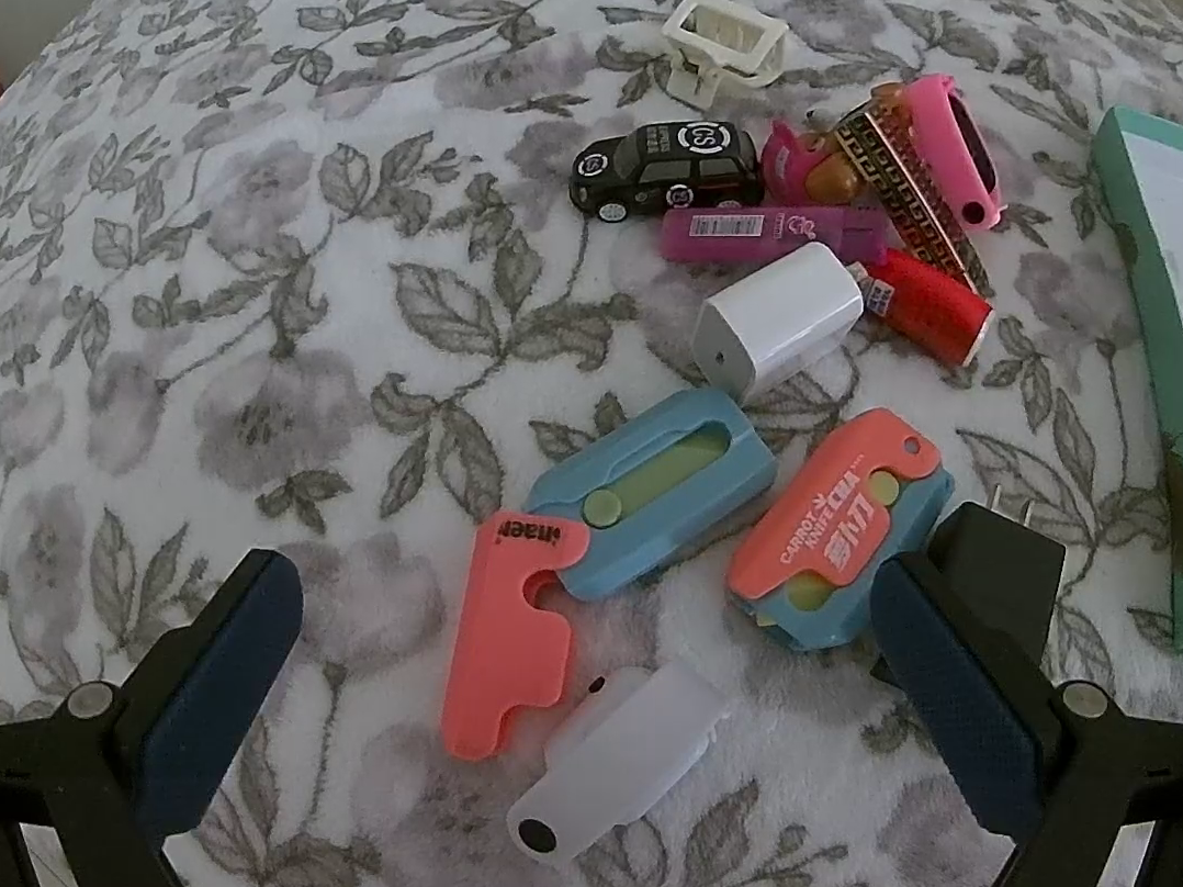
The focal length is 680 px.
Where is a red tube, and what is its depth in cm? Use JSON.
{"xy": [931, 305], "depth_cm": 19.7}
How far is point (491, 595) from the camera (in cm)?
17.1
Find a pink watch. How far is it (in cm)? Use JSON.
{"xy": [958, 147], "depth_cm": 19.7}
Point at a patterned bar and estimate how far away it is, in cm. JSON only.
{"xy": [908, 201], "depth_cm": 20.2}
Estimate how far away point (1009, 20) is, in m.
0.301
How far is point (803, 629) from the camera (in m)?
0.160
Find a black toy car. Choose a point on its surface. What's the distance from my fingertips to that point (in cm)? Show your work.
Where the fingertips would meet: pixel (580, 539), depth ≈ 13.1 cm
Black toy car: pixel (668, 170), depth ≈ 23.6 cm
Forward = object depth − fingertip depth = 23.6 − 13.1 = 10.5 cm
Right of the fingertips ≈ 3.2 cm
Down from the fingertips ≈ -10.4 cm
Straight-line distance = √(forward² + right² + down²) = √(10.5² + 3.2² + (-10.4)²) = 15.1 cm
